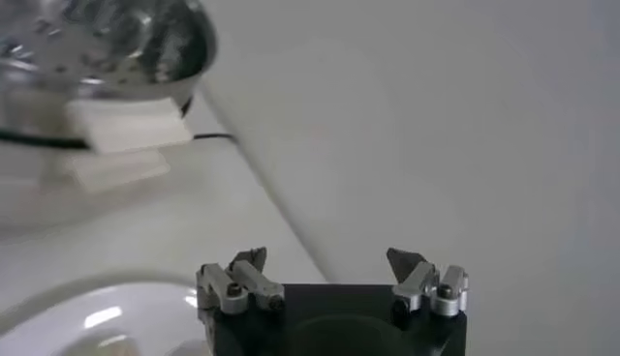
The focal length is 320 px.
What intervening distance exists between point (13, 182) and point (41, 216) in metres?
0.046

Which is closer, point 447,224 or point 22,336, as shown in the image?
point 22,336

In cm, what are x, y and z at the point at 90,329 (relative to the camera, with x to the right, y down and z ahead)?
(-20.8, 14.0, 29.3)

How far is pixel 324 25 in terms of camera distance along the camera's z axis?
51.6cm

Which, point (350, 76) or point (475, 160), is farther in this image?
point (350, 76)

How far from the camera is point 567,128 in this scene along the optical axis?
350 mm

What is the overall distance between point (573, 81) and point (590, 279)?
22.9 centimetres

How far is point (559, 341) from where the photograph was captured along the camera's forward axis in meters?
0.397

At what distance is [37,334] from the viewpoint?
0.266 metres

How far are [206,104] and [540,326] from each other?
24.02 inches

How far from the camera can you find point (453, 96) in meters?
0.415

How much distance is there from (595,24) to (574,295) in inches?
12.06

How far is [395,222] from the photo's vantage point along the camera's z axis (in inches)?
19.66

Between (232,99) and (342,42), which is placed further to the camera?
(232,99)

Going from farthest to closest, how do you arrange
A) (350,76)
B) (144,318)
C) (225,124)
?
(225,124), (350,76), (144,318)

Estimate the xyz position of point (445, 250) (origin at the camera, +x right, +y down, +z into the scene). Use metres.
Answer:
(0.190, 0.102, 0.456)

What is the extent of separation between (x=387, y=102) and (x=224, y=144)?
0.280m

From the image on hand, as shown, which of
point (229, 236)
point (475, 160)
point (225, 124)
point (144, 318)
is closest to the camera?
point (144, 318)

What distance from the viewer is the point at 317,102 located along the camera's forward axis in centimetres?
54.3

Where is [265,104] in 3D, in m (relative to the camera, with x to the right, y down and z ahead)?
(-0.092, -0.143, 0.610)

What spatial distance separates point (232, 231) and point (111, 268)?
16.0cm

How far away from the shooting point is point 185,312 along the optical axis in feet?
1.159

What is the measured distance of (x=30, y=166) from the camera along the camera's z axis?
34.6cm
